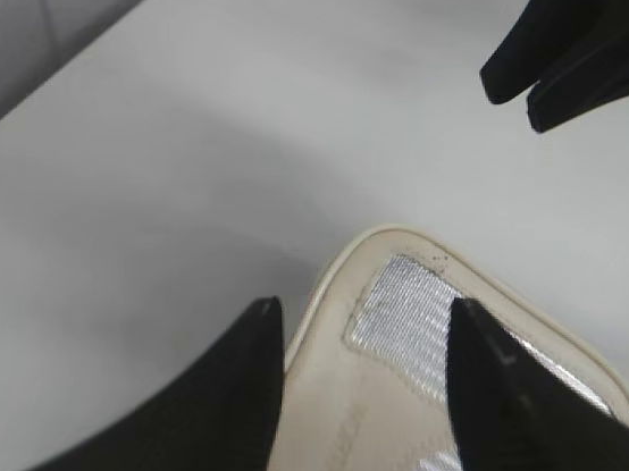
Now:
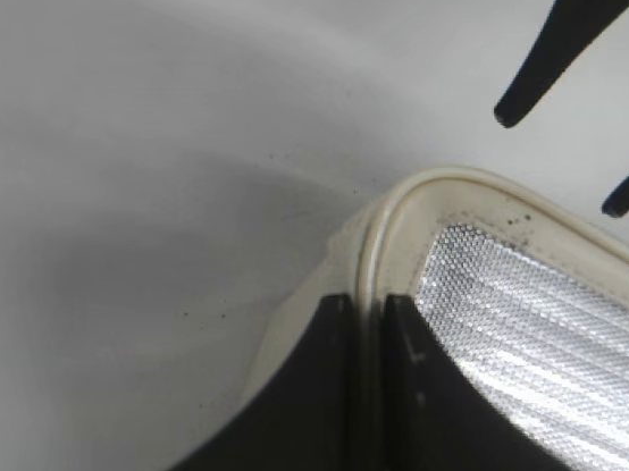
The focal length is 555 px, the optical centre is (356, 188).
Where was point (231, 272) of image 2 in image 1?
[215, 301]
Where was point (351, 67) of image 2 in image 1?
[319, 165]
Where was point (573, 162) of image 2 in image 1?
[486, 245]
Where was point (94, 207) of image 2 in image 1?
[123, 245]
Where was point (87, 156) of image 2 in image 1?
[123, 210]
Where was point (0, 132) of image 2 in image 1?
[66, 190]
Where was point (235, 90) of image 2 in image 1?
[233, 174]
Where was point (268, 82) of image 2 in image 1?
[258, 170]
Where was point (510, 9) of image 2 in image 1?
[440, 134]
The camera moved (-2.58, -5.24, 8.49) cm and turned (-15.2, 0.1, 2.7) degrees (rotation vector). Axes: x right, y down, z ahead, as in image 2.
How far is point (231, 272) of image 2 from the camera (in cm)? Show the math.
Match in image 1: (215, 301)
Lens distortion: small
Corrected for the turn = (215, 301) rotated by (15.2, -0.1, -2.7) degrees = (219, 159)
Disparity in y = 159 - 272 = -113 px
Pixels from centre = 159 - 188 = -29 px
Depth = (focal length · move down - pixels from centre · move ahead) / disparity = (555 · (-5.24) - (-29) · 8.49) / (-113) = (-2908.2 - (-246.21)) / (-113) = -2661.99 / (-113) = 23.6 cm
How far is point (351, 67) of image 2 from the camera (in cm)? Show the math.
Match in image 1: (319, 165)
Lens distortion: small
Corrected for the turn = (319, 165) rotated by (15.2, -0.1, -2.7) degrees = (312, 14)
Disparity in y = 14 - 67 = -53 px
Pixels from centre = 14 - 188 = -174 px
Depth = (focal length · move down - pixels from centre · move ahead) / disparity = (555 · (-5.24) - (-174) · 8.49) / (-53) = (-2908.2 - (-1477.26)) / (-53) = -1430.94 / (-53) = 27.0 cm
